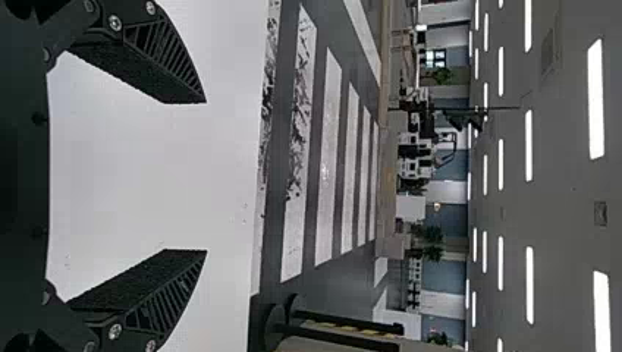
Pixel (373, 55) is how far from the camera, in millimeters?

5704 mm

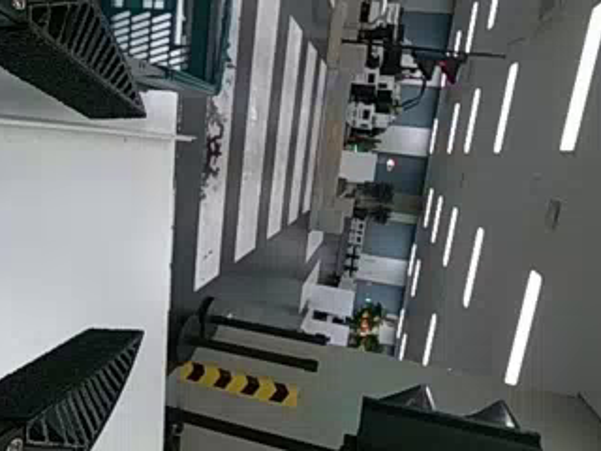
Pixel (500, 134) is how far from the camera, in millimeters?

5945 mm

